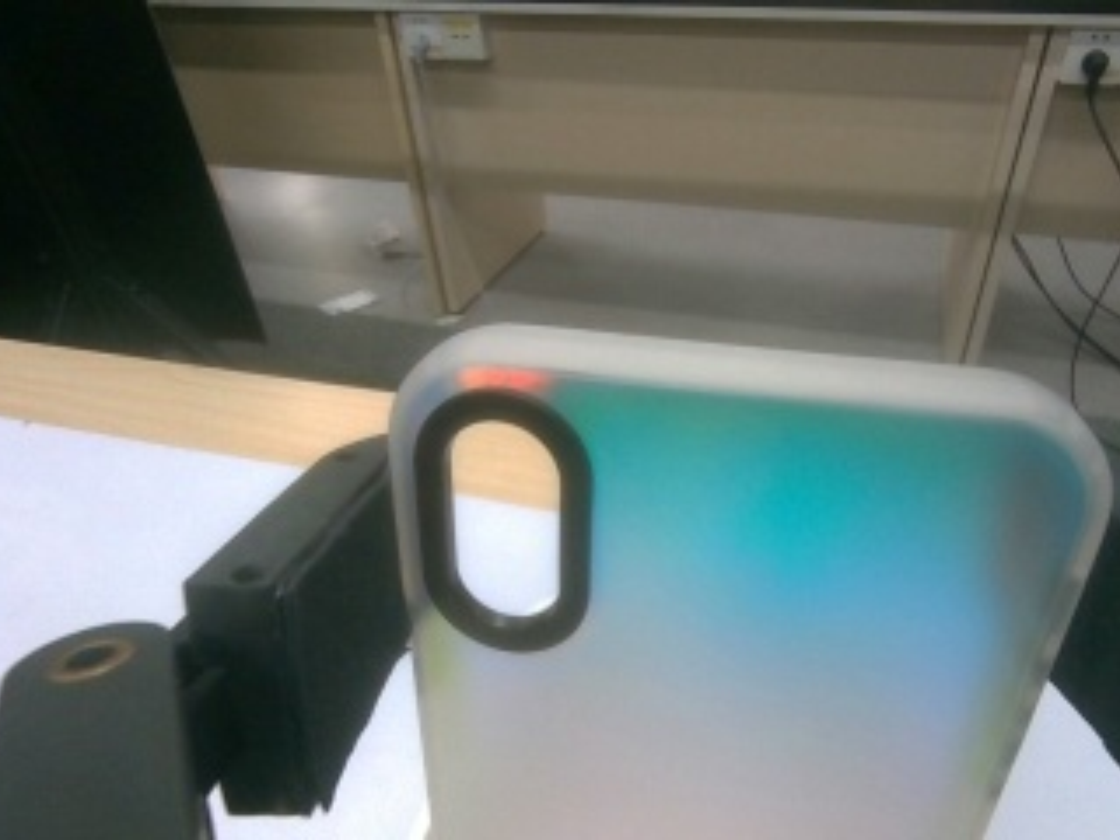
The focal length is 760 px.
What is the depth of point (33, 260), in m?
1.322
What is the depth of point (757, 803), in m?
0.089
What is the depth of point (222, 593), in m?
0.066
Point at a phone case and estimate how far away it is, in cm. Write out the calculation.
Location: (775, 673)
Endpoints: (407, 582), (1079, 582)
Span in pixels = 1079 - 407 = 672 px
Physical span ≈ 6.7 cm
Distance = focal length · physical span / span in pixels = 760 · 6.7 / 672 = 7.6 cm
